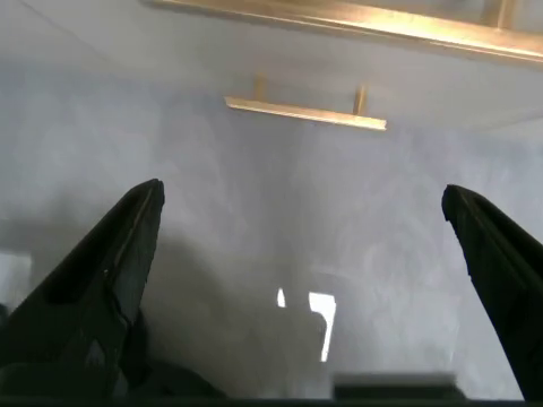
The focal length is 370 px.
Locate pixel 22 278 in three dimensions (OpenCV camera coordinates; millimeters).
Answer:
(-384, 116, 575)

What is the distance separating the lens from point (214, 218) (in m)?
0.55

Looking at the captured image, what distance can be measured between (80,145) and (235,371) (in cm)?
41.5

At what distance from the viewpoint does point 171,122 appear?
1.758 feet

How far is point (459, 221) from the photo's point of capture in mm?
113

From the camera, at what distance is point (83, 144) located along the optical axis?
0.55m

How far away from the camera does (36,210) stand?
560mm

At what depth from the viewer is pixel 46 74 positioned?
0.54m

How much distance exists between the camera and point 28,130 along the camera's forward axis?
550 mm

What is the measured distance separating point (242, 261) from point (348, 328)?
0.19 metres

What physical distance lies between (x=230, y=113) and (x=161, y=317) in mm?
325

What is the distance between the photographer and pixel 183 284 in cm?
56.1

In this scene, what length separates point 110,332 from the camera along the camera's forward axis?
0.269 ft

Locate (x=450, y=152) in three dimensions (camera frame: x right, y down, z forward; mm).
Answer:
(259, -75, 526)

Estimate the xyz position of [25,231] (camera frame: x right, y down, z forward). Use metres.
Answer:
(-0.372, 0.042, 0.565)

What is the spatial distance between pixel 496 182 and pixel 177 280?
1.623 feet

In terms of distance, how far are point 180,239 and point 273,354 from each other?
227 millimetres

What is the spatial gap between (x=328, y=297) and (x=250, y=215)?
17.1cm
